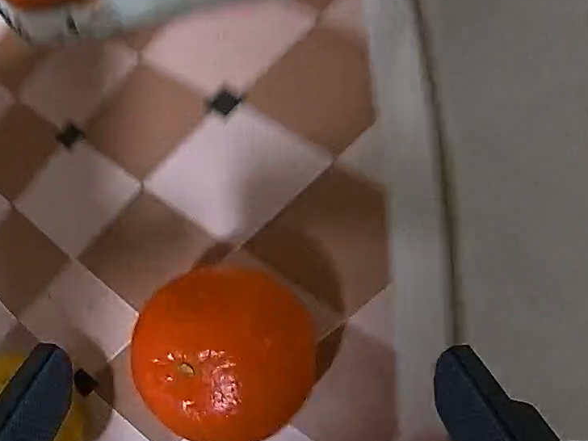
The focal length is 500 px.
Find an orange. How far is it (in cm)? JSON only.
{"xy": [221, 348], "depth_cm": 14.7}
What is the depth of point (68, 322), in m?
0.23
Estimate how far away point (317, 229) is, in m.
0.19
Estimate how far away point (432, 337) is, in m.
0.17
